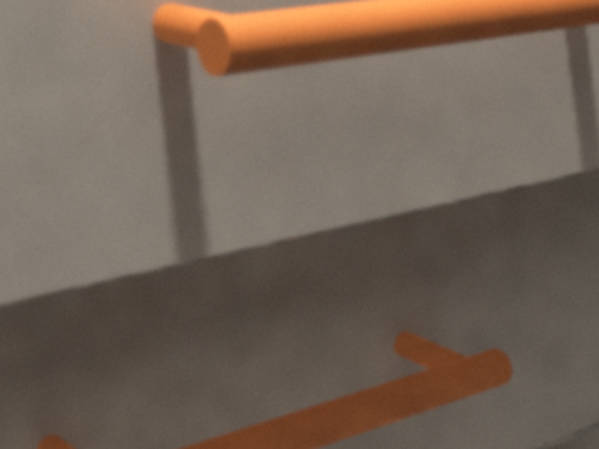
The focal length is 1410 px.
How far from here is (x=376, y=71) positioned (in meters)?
0.324

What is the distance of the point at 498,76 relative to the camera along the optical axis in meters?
0.351

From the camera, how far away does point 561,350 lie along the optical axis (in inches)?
19.12

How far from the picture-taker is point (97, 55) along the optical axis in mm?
276

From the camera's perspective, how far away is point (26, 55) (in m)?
0.267
